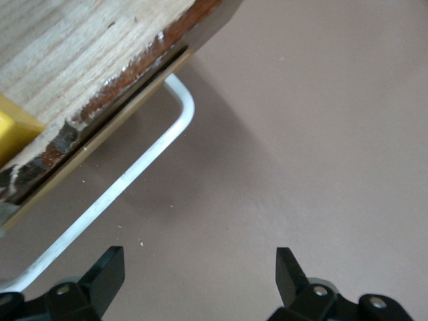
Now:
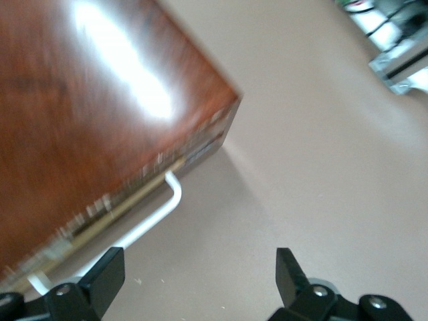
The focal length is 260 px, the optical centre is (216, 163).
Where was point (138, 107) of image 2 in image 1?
out of view
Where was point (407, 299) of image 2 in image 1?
[373, 170]
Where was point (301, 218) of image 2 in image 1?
[259, 88]
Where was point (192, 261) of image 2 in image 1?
[124, 152]
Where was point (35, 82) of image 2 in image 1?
out of view
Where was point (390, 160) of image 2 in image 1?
[356, 16]
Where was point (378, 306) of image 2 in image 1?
on the gripper
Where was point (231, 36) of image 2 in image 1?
out of view
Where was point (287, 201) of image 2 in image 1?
[241, 68]
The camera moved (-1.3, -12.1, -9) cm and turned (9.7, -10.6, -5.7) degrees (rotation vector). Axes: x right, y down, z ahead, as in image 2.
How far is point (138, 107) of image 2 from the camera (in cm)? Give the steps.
In image 1: out of view, so can't triangulate
Estimated depth ≈ 21.7 cm
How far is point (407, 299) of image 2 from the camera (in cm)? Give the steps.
In image 1: (373, 170)
Lens distortion: small
Corrected for the turn = (373, 170) rotated by (-9.7, 10.6, 5.7) degrees = (449, 240)
Disparity in y = 240 − 299 = -59 px
Pixels from centre = 240 − 163 = 77 px
Depth = (focal length × move down − pixels from centre × move ahead) ÷ disparity = (260 × (-12.1) − 77 × (-9)) ÷ (-59) = (-3146 − (-693)) ÷ (-59) = -2453 ÷ (-59) = 41.6 cm
